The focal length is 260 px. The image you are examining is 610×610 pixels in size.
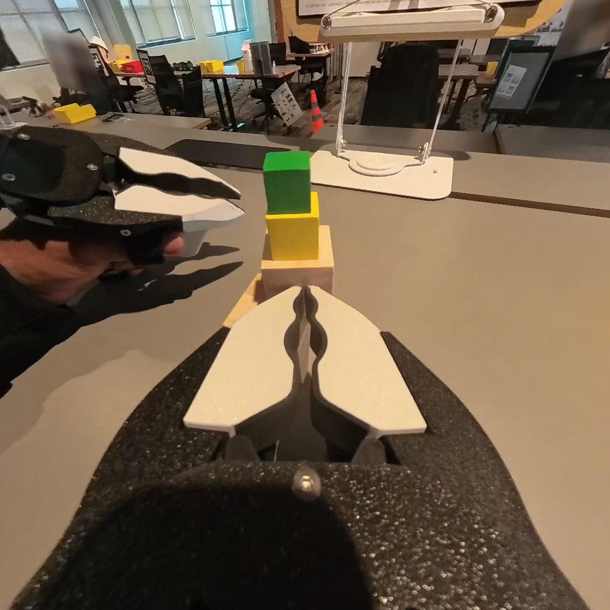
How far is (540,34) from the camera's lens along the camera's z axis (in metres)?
2.726

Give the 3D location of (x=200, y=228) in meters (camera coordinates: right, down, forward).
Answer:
(-0.083, -0.060, 0.203)

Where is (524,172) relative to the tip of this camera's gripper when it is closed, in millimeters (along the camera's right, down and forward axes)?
(328, -187, 239)

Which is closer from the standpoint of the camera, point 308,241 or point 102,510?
point 102,510

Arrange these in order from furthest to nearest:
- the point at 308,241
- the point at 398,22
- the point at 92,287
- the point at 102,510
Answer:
the point at 398,22, the point at 92,287, the point at 308,241, the point at 102,510

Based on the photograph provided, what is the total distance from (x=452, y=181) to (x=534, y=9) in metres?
0.175

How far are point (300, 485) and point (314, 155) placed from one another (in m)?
0.497

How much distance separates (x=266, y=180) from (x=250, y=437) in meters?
0.100

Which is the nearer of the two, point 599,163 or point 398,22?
point 398,22

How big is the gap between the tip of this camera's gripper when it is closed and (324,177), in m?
0.314

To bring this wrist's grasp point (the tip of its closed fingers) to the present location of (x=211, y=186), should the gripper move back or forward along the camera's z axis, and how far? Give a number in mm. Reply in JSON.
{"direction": "forward", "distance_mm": 77}

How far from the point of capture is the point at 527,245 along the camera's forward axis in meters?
0.272

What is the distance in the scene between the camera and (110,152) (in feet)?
0.628

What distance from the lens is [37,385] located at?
0.627 feet

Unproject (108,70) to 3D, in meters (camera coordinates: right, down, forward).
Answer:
(-2.727, -3.251, 3.546)

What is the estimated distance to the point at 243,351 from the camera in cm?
8.3

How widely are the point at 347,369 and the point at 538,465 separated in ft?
0.510

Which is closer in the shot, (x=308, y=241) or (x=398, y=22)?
(x=308, y=241)

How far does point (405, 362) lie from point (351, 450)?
0.031 m

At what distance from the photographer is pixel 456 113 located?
3.293m

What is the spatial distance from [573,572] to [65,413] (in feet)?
0.982

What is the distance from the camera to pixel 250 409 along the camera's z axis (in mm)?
66

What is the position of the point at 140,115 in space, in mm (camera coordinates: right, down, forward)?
(-1617, -1864, 2522)

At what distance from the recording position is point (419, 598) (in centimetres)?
3.7

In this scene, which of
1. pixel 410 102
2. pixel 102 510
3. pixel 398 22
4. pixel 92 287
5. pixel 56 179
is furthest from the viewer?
pixel 410 102

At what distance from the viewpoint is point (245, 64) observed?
138.58 inches

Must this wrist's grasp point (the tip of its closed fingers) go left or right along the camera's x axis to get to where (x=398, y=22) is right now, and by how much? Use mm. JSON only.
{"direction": "right", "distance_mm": 115}
